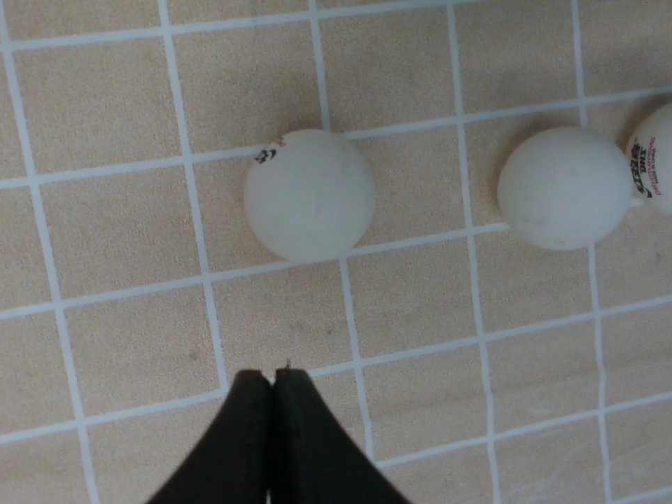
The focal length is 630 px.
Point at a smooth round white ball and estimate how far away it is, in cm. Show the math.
Position in the image: (310, 197)
Edge pixels: (310, 129), (310, 262)
Apparent span = 262 - 129 = 133 px
True span ≈ 3.8 cm
Distance from the camera = focal length * true span / apparent span = 630 * 3.8 / 133 = 18.0 cm
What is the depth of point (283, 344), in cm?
21.4
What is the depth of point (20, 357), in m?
0.197
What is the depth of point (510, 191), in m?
0.203
